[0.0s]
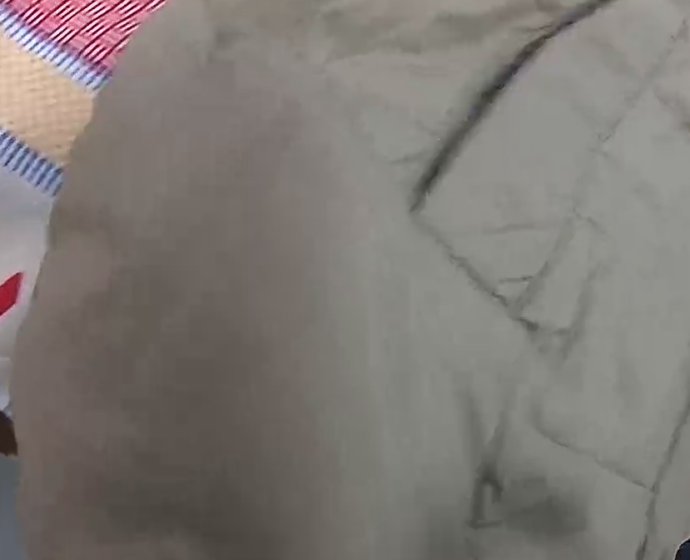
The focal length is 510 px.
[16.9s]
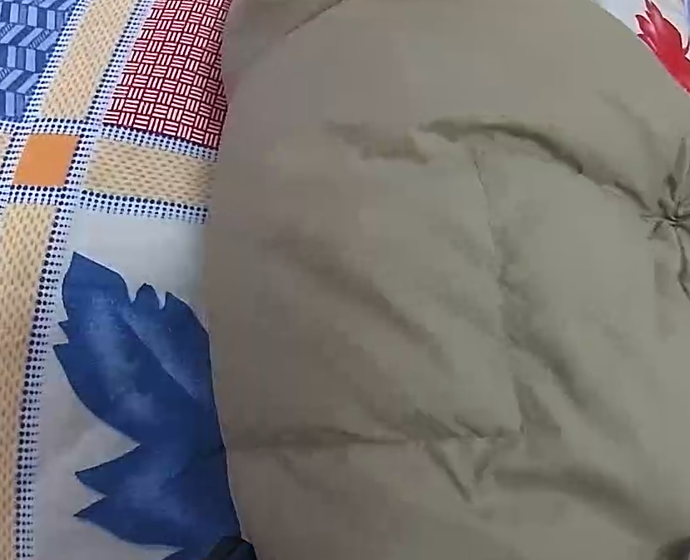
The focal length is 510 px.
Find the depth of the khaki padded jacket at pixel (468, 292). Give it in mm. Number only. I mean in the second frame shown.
100
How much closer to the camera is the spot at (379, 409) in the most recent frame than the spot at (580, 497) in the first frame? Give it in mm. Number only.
39
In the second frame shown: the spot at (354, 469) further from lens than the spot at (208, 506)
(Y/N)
N.
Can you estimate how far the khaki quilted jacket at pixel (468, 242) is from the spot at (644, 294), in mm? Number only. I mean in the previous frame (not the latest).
76
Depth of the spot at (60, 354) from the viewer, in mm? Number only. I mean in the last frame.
139
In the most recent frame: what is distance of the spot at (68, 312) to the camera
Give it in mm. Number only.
142
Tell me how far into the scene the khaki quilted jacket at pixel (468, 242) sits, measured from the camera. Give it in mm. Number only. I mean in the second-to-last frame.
116
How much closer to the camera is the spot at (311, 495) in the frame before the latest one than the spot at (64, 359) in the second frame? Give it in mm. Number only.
47
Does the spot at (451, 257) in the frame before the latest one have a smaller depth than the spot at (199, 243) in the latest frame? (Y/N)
Y.
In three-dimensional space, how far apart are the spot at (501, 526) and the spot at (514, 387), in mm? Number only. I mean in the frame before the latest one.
40
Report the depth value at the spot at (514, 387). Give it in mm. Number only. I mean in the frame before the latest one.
122
